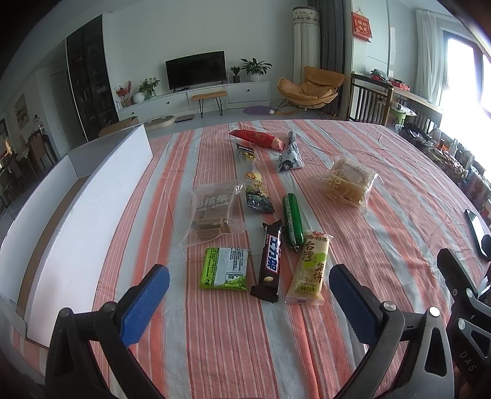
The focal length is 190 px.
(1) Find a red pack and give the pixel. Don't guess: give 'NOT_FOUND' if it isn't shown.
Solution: (256, 139)
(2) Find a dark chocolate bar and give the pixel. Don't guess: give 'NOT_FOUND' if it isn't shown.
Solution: (270, 261)
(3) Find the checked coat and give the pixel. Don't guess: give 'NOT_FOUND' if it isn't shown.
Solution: NOT_FOUND
